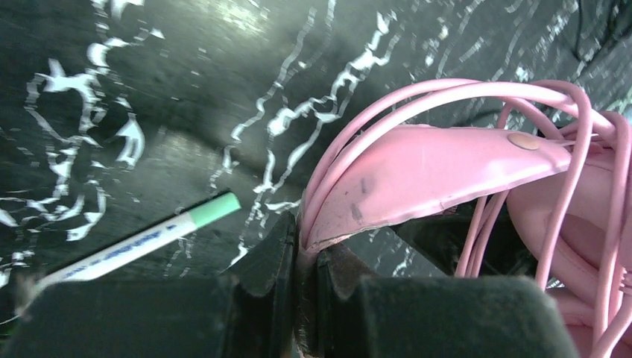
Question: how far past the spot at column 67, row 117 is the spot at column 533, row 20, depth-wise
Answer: 0.136m

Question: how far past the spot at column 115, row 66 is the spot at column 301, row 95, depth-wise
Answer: 0.056m

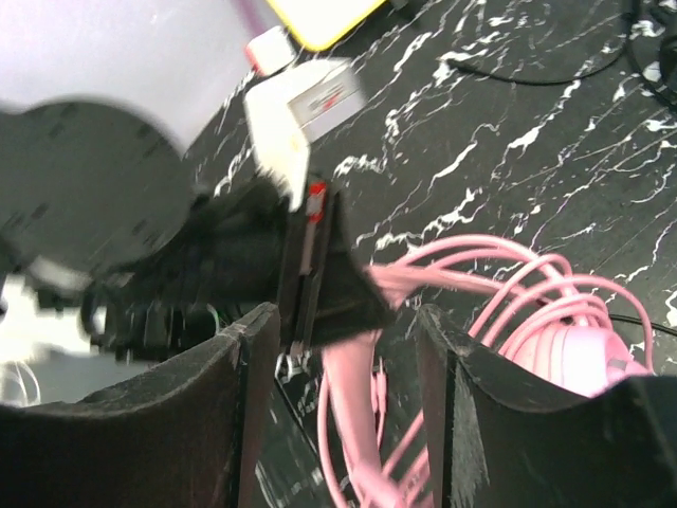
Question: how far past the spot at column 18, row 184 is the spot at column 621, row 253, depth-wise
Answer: 0.201m

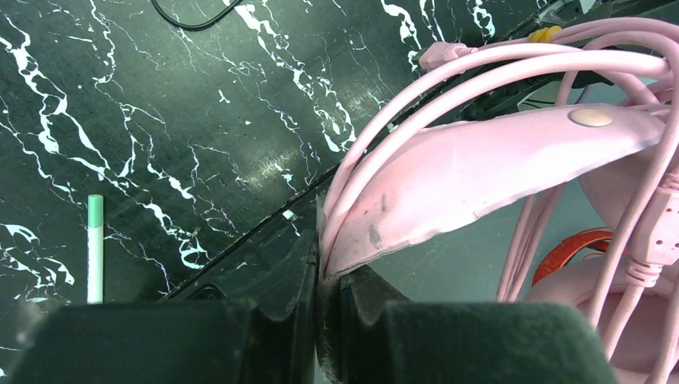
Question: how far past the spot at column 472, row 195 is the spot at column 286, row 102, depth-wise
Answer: 0.278m

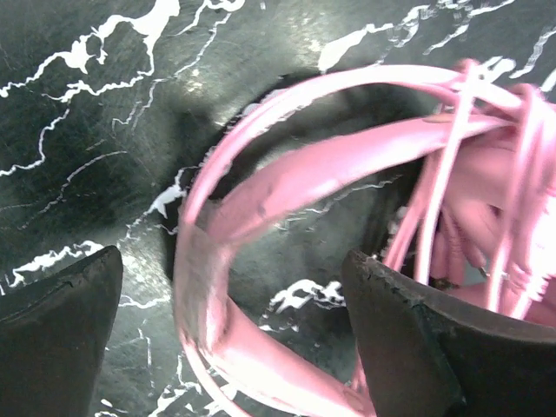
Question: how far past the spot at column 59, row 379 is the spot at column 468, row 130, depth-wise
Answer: 0.054m

